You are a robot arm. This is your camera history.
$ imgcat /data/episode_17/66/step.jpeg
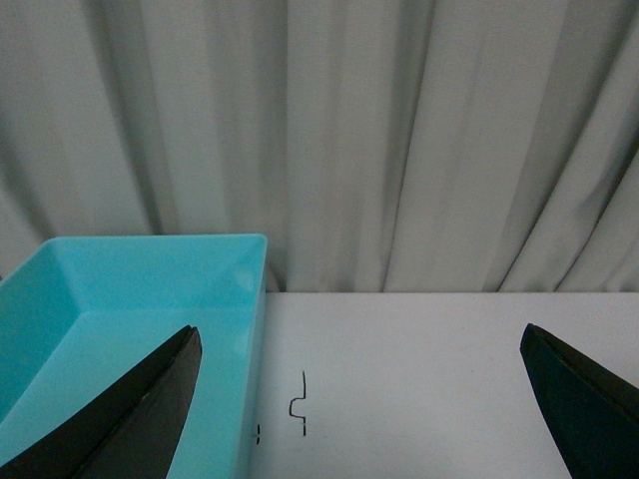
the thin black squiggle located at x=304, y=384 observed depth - 40.3 centimetres
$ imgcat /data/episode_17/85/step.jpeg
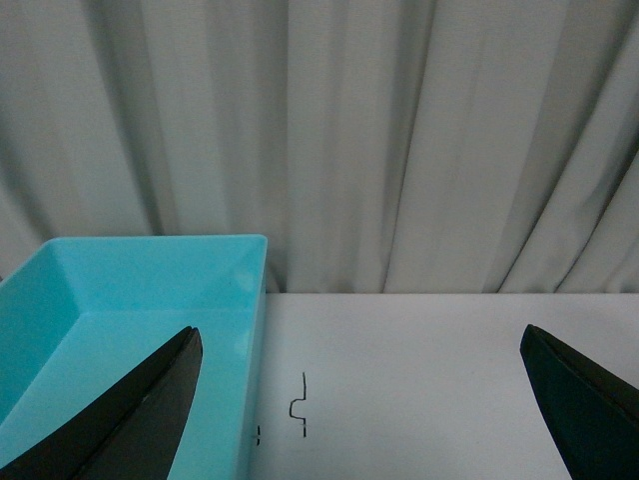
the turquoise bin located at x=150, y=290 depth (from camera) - 46.6 centimetres
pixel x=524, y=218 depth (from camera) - 47.2 centimetres
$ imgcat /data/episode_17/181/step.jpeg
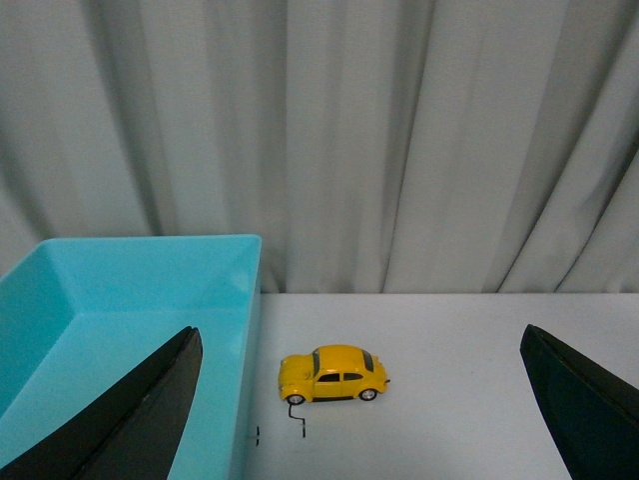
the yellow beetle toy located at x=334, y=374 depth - 37.2 centimetres
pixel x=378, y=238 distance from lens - 48.1 centimetres
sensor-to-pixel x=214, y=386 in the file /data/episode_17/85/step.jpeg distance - 39.4 centimetres
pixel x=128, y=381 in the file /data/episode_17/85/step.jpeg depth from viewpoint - 7.7 centimetres
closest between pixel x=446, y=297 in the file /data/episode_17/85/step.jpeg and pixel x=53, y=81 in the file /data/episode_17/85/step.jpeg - pixel x=53, y=81 in the file /data/episode_17/85/step.jpeg
